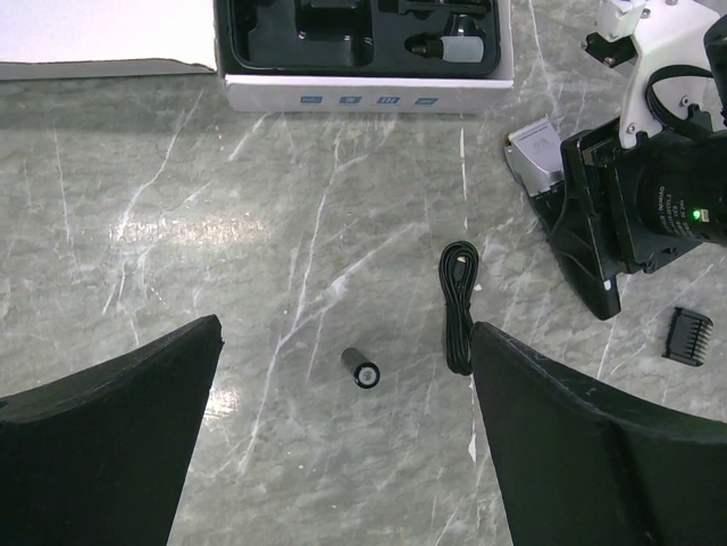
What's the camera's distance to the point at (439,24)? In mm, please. 321 mm
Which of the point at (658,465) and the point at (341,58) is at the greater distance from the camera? the point at (341,58)
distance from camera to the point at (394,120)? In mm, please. 370 mm
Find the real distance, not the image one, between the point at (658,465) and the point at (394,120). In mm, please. 351 mm
